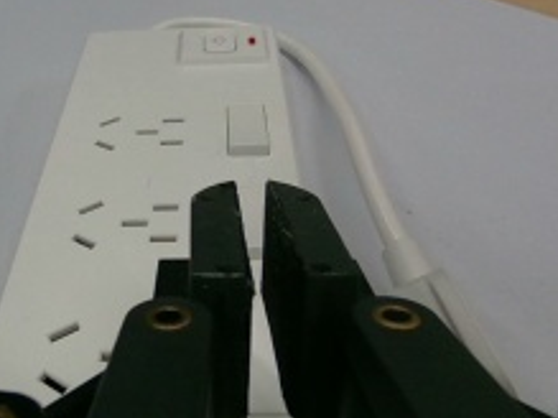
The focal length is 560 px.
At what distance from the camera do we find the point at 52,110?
0.238 meters

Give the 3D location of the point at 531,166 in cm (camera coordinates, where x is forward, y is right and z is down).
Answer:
(22.5, 9.5, -1.6)

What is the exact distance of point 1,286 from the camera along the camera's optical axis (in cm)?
17.0

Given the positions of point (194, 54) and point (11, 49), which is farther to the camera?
point (11, 49)

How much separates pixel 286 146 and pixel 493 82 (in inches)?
5.01

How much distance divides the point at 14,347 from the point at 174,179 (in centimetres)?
7.0

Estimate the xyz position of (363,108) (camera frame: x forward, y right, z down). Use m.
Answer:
(0.248, 0.036, -0.044)

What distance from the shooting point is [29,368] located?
0.126 m

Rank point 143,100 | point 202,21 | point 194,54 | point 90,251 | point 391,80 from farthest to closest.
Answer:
point 202,21 → point 391,80 → point 194,54 → point 143,100 → point 90,251

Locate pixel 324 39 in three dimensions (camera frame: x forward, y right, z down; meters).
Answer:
(0.289, 0.023, -0.088)

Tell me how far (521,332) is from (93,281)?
4.87 inches

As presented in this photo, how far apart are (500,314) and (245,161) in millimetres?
90

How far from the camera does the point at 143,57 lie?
22.5 cm

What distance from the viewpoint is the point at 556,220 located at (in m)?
0.205

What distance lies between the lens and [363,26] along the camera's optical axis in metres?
0.299

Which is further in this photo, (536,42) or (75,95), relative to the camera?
(536,42)

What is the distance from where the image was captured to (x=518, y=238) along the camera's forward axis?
199mm

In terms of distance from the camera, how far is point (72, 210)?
163mm

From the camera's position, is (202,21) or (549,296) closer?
(549,296)

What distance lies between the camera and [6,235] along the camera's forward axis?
18.5 centimetres

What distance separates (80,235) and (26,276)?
0.019 meters

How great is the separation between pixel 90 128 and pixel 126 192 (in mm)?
38

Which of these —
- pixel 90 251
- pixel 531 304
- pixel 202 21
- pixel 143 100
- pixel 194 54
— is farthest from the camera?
pixel 202 21
